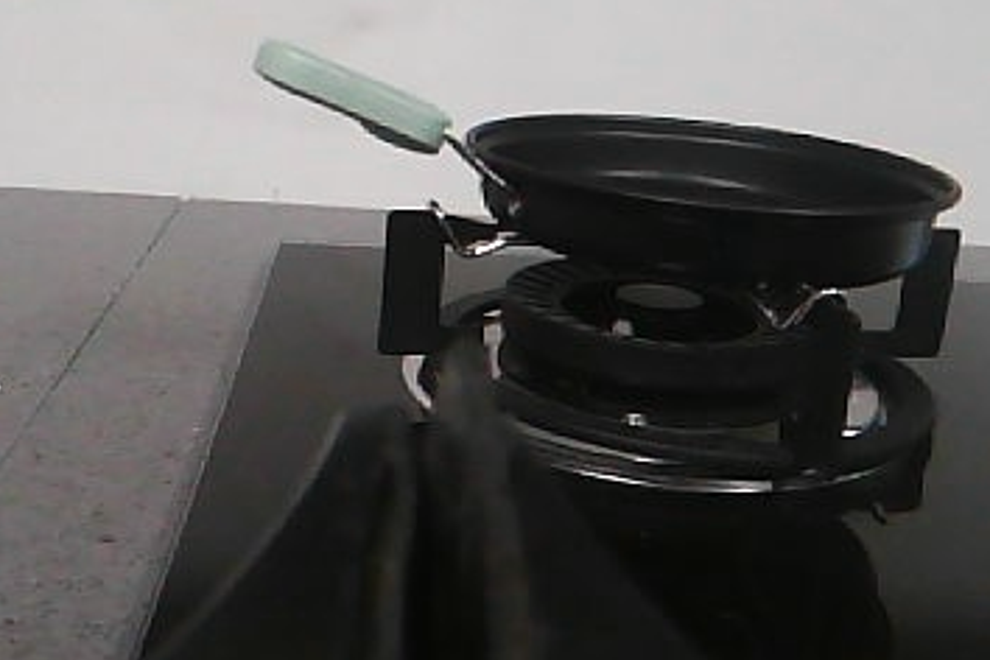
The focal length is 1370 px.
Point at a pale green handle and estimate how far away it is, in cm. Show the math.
Position in the image: (348, 90)
Endpoints: (259, 47), (449, 142)
Apparent size = sqrt((449 - 259)**2 + (142 - 47)**2) = 212 px
Actual size ~ 6.6 cm
Depth = focal length * actual size / apparent size = 1370 * 6.6 / 212 = 42.7 cm
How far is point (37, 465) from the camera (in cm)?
40.8
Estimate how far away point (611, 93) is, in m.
0.74
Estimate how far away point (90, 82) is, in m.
0.73
